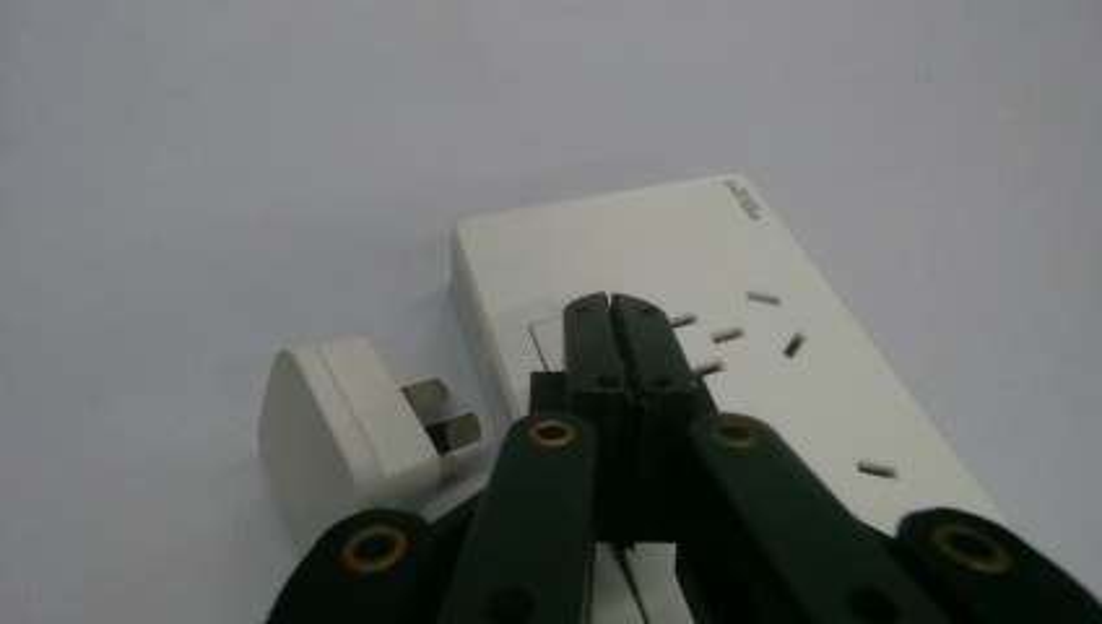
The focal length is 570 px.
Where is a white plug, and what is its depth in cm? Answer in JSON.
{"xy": [354, 458], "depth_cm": 9.0}
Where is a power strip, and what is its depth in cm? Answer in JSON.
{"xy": [687, 245], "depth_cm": 14.1}
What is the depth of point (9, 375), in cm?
12.7
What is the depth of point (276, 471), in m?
0.114
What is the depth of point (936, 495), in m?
0.111
